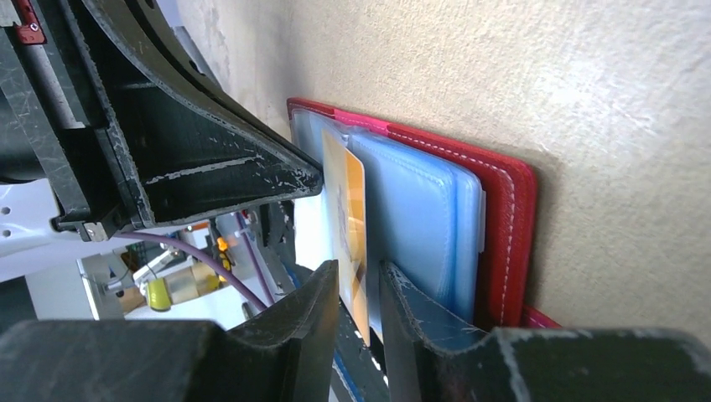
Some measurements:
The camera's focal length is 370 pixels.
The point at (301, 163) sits 17.5 centimeters from the camera.
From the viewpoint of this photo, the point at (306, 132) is 19.0 centimeters away.
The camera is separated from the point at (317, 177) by 17.9 centimeters.
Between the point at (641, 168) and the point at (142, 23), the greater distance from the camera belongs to the point at (142, 23).
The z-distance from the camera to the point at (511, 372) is 3.0 centimeters.
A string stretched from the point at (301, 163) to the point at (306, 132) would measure 2.3 centimeters.
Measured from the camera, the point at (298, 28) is 17.2 centimeters away.
